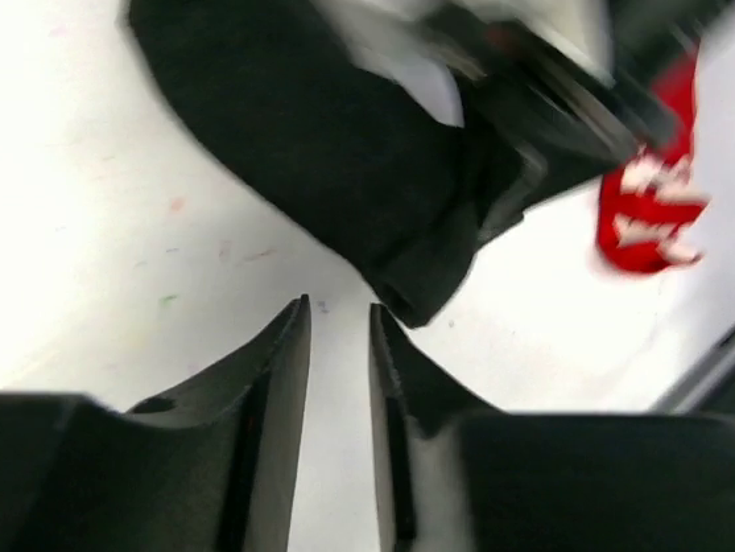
Measured against the claw, the red sock at <649, 201> lies right.
Along the tool axis, the red sock at <649, 201> sits beyond the tool tip by 0.157 m.
The soft black fabric sock at <327, 139> lies roughly 0.114 m from the fingertips.
